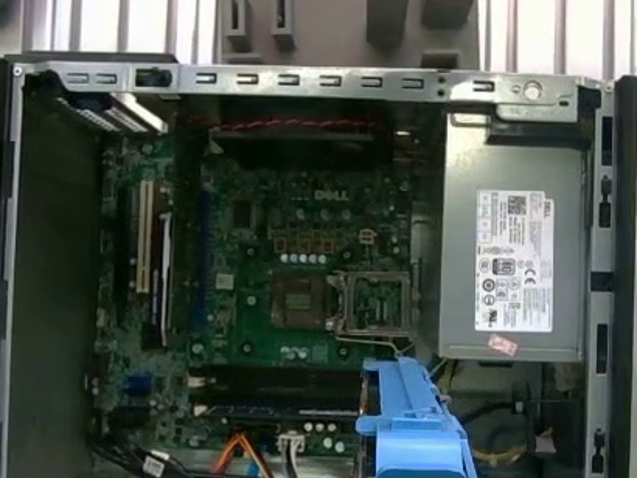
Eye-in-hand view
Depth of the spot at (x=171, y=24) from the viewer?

About 52.6cm.

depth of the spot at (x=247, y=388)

Close to 46.9cm.

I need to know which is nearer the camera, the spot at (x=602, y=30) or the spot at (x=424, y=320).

The spot at (x=424, y=320) is closer.

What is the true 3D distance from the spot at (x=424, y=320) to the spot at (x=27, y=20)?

About 40.9cm apart.

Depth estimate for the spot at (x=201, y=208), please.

Somewhere near 47.9cm.

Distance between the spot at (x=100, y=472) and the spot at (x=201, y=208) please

21.4cm

